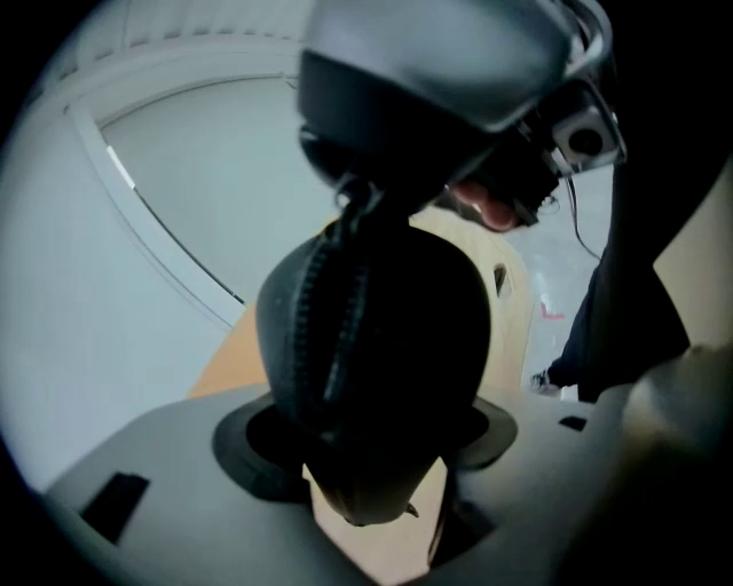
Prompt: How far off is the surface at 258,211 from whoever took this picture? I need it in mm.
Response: 811 mm

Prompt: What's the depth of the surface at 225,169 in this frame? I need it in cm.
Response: 67.2 cm

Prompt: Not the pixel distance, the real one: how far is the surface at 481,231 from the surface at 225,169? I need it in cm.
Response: 126.0 cm

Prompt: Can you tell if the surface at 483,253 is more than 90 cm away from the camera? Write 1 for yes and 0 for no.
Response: 0

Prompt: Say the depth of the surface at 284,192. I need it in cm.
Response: 89.7 cm

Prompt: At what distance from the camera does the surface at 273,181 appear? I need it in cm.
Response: 84.4 cm

